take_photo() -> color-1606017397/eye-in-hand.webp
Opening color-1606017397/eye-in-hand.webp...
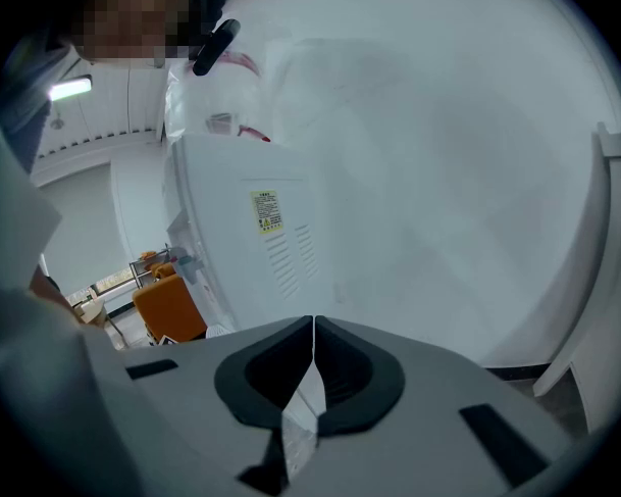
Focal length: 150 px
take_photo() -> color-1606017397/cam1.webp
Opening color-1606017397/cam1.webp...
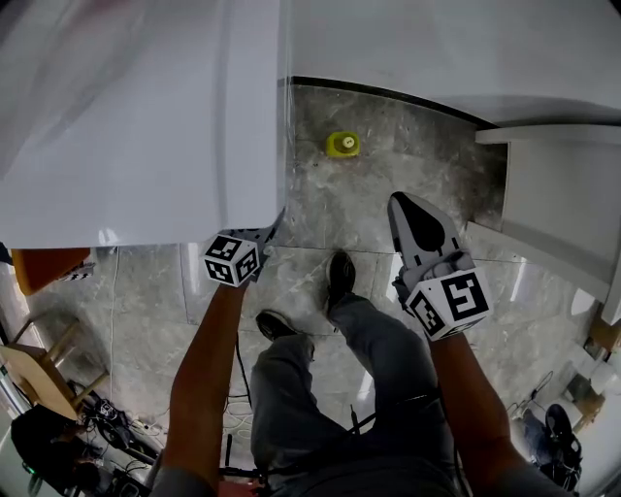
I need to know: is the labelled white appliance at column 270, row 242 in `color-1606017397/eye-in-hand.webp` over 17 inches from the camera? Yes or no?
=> no
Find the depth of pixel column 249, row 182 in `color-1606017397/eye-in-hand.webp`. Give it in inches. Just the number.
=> 8.0
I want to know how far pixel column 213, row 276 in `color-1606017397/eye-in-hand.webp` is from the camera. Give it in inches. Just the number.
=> 6.7
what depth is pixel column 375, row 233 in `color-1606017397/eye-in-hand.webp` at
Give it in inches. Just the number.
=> 14.2
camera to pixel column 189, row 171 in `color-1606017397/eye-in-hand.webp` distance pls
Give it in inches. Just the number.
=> 5.4
